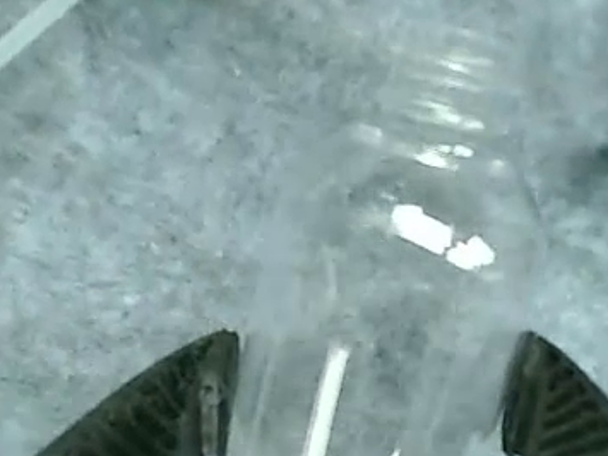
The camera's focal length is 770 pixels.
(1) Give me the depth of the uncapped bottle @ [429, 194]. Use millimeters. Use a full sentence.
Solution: In camera coordinates, the uncapped bottle @ [429, 194] has a depth of 122 millimeters.
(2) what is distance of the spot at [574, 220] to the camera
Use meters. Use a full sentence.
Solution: The distance between the lens and the spot at [574, 220] is 0.131 meters.
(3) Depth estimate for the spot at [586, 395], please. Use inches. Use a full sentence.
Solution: The estimated depth of the spot at [586, 395] from the camera is 4.3 inches.
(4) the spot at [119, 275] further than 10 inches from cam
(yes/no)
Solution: no
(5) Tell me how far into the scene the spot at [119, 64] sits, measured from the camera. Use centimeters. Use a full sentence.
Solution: From where the picture was taken, the spot at [119, 64] is about 12.5 centimeters away.
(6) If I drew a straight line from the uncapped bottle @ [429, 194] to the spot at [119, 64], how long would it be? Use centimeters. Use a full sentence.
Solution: The uncapped bottle @ [429, 194] and the spot at [119, 64] are 5.4 centimeters apart.
